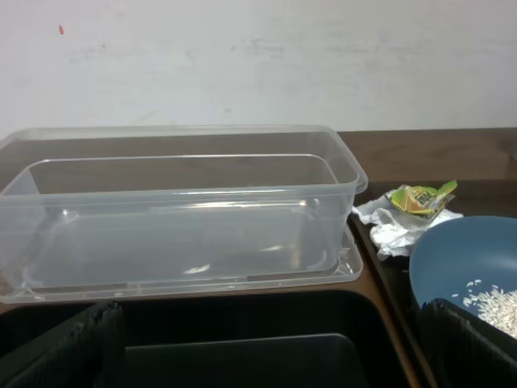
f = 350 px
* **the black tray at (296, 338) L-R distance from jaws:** right by 2 cm
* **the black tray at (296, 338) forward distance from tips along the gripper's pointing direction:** 12 cm
